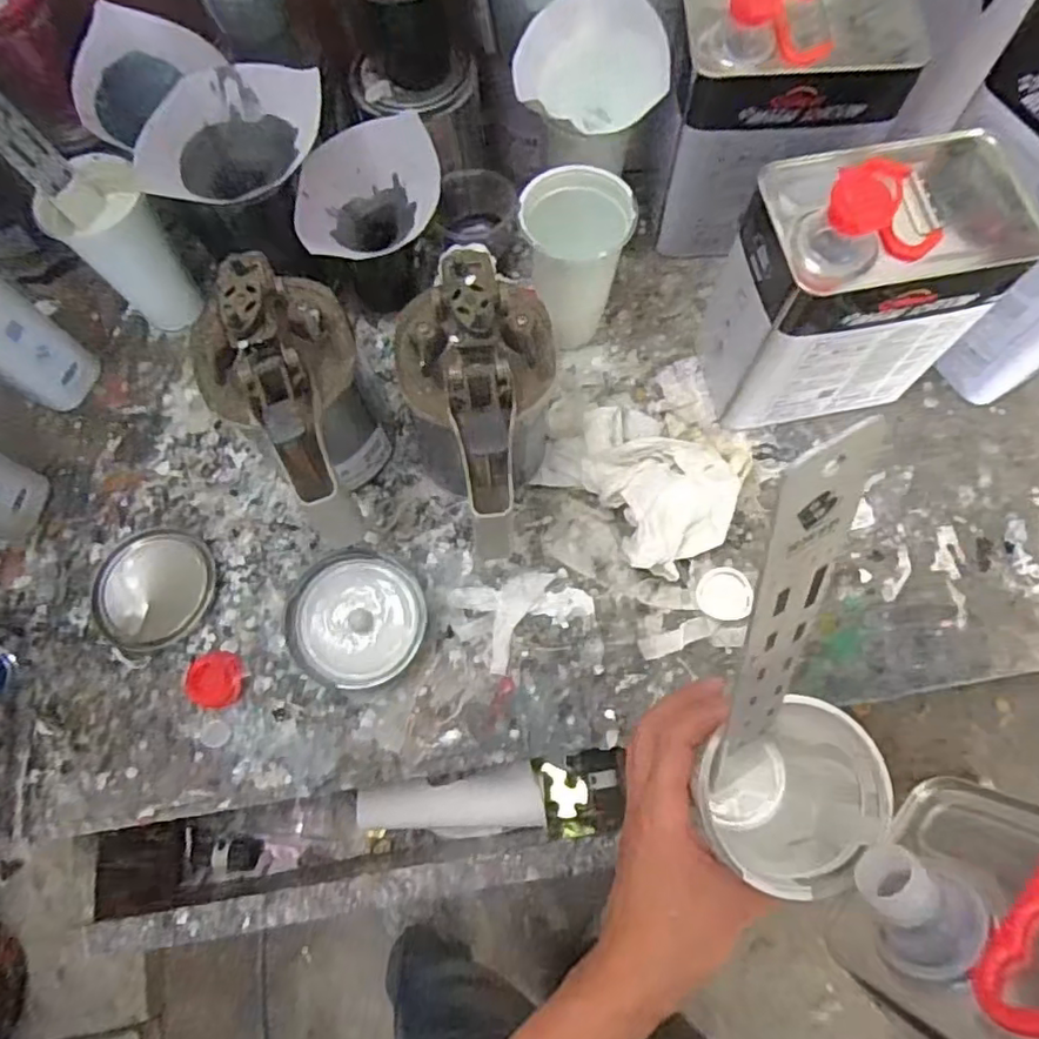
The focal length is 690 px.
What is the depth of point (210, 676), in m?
0.528
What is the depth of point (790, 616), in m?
0.258
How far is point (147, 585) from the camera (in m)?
0.552
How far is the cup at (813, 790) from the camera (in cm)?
35.7
